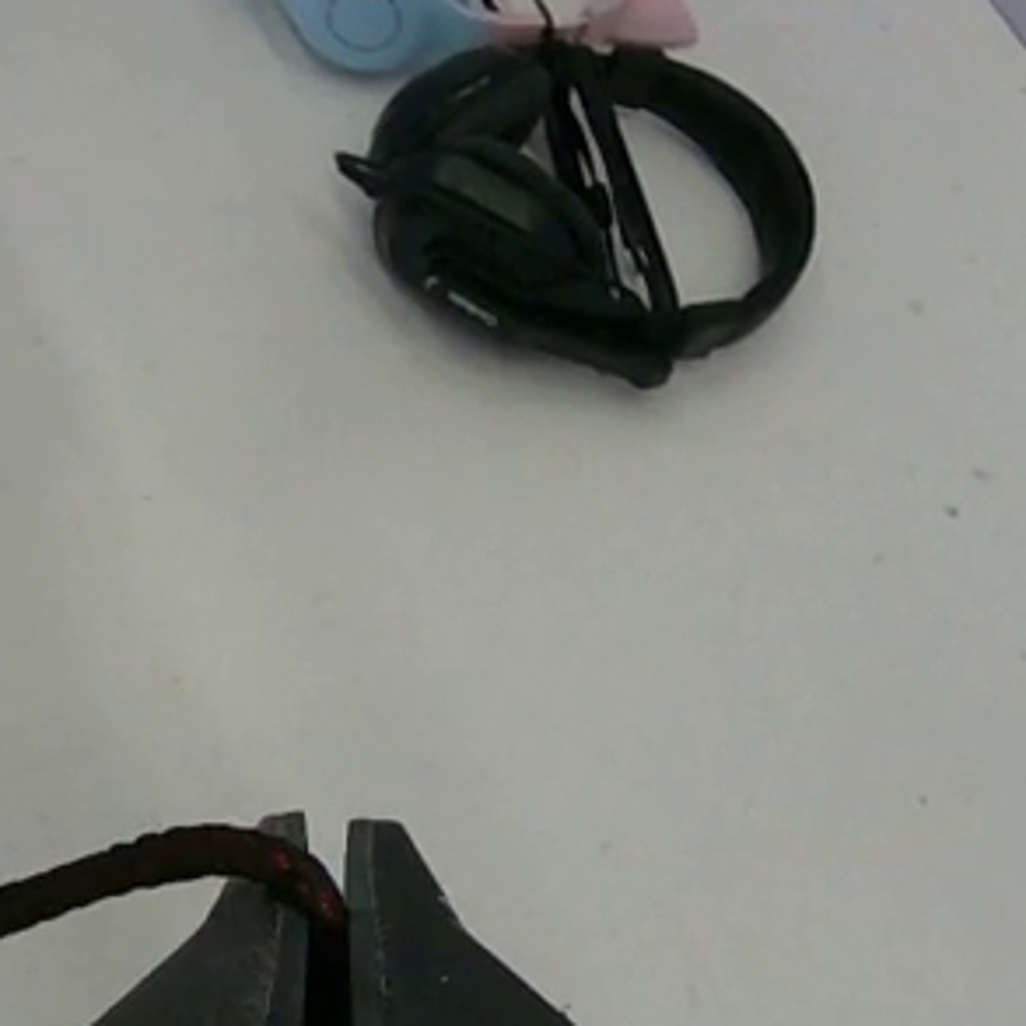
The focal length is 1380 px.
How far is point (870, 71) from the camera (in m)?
0.698
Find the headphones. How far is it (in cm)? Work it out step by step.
Location: (509, 243)
Edges: (386, 105), (789, 291)
Apparent size = sqrt((789 - 386)^2 + (291 - 105)^2) = 444 px
True size ≈ 19.0 cm
Depth = focal length * true size / apparent size = 1380 * 19.0 / 444 = 59.1 cm
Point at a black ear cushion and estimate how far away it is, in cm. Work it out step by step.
Location: (477, 96)
Edges: (384, 114), (546, 89)
Apparent size = sqrt((546 - 384)^2 + (114 - 89)^2) = 164 px
True size ≈ 7.1 cm
Depth = focal length * true size / apparent size = 1380 * 7.1 / 164 = 59.7 cm
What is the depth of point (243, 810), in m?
0.502
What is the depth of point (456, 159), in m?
0.542
